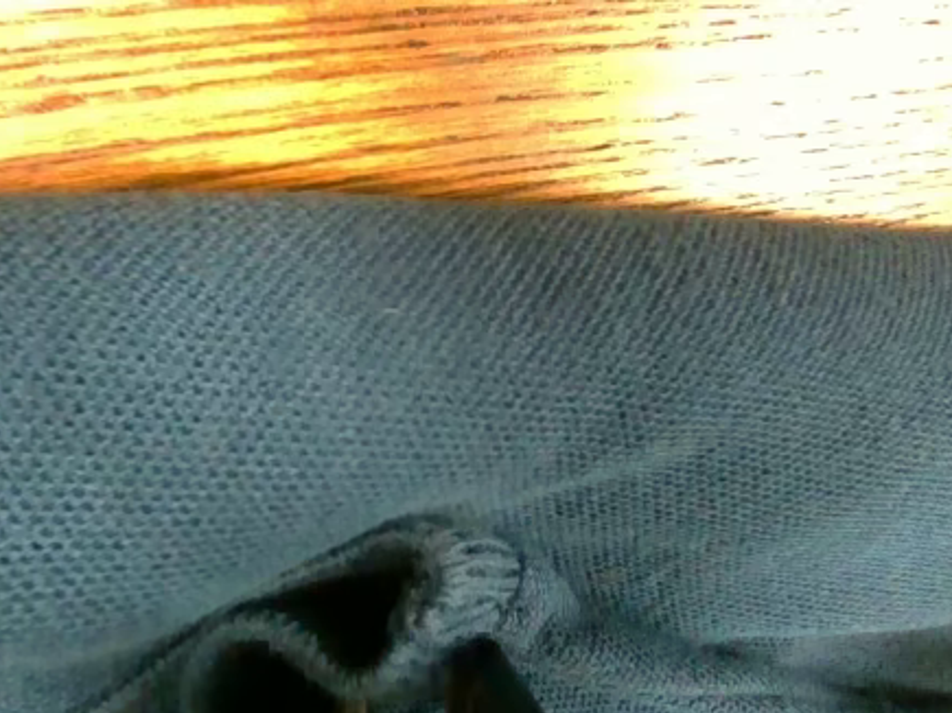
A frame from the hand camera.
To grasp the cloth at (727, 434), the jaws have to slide right.
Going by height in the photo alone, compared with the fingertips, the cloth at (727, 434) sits higher.
